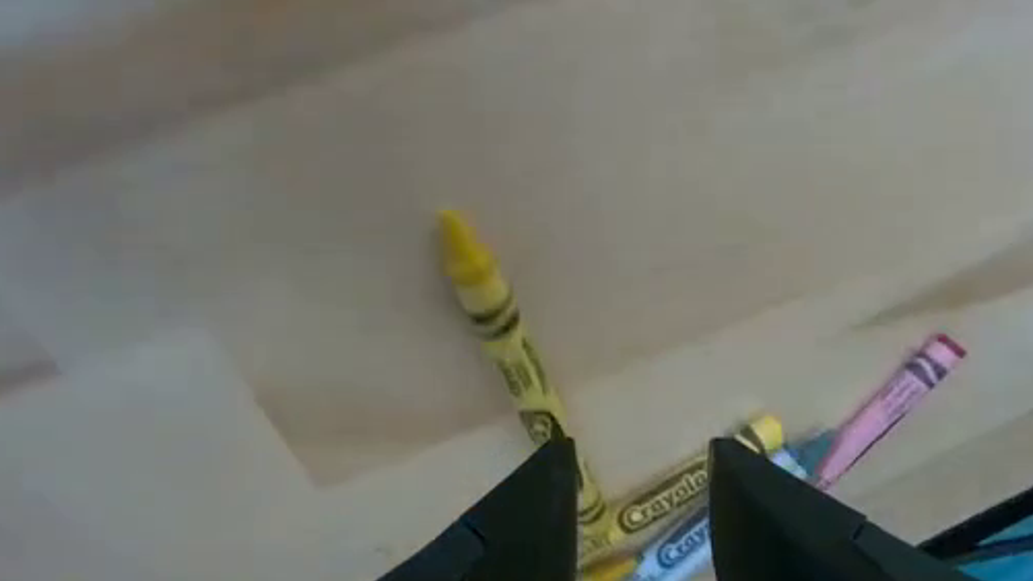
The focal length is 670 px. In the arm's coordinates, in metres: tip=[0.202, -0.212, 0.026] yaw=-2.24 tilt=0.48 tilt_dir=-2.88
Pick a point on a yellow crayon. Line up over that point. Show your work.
Yellow crayon: at (471, 268)
Going straight down, the gripper lands at: (564, 345)
Gap right in the picture ≈ -0.018 m
Gap up in the picture ≈ 0.023 m
Picture right, in the arm's axes = (cos(yaw), sin(yaw)) = (cos(-2.24), sin(-2.24)) = (-0.620, -0.784)
Picture up, in the arm's axes = (-sin(yaw), cos(yaw)) = (0.784, -0.620)
Move = gap right × picture right + gap up × picture up = -0.018 × (-0.620, -0.784) + 0.023 × (0.784, -0.620) = (0.029, 0.000) m
Target = tip + move = (0.202, -0.212) + (0.029, 0.000) = (0.231, -0.212) m
Distance to move = √(0.029² + 0.000²) = 0.029 m
Lined up before moving (within 0.02 m)? 0.029 ≥ 0.02, so no
